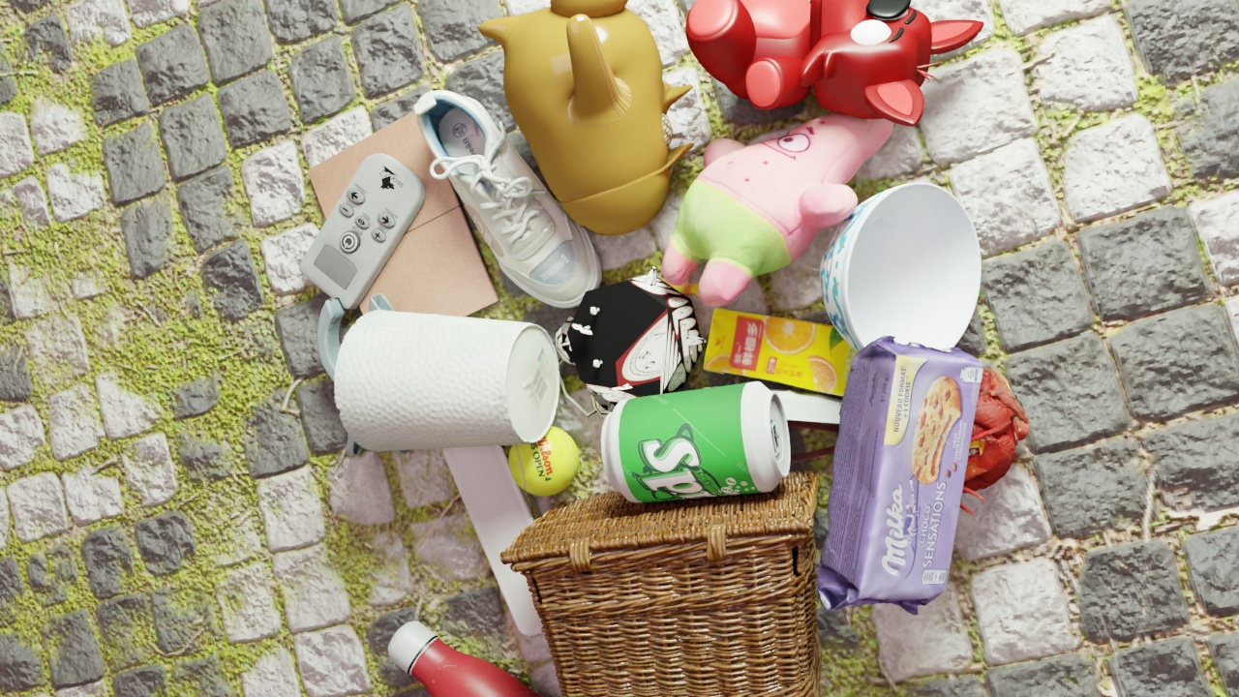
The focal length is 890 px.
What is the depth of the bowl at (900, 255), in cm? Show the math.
Endpoints: (903, 183), (903, 342)
Real size: about 12.7 cm
Apparent size = 342 - 183 = 159 px
Distance from the camera = focal length * real size / apparent size = 890 * 12.7 / 159 = 71.1 cm
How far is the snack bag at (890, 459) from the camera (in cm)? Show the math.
Endpoints: (920, 345), (875, 602)
Real size: about 19.1 cm
Apparent size = sqrt((920 - 875)^2 + (602 - 345)^2) = 261 px
Distance from the camera = focal length * real size / apparent size = 890 * 19.1 / 261 = 65.1 cm
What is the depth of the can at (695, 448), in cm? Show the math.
Endpoints: (600, 450), (789, 434)
Real size: about 15.5 cm
Apparent size = sqrt((789 - 600)^2 + (450 - 434)^2) = 190 px
Distance from the camera = focal length * real size / apparent size = 890 * 15.5 / 190 = 72.6 cm
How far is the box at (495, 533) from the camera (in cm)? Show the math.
Endpoints: (461, 447), (540, 634)
Real size: about 19.5 cm
Apparent size = sqrt((540 - 461)^2 + (634 - 447)^2) = 203 px
Distance from the camera = focal length * real size / apparent size = 890 * 19.5 / 203 = 85.5 cm
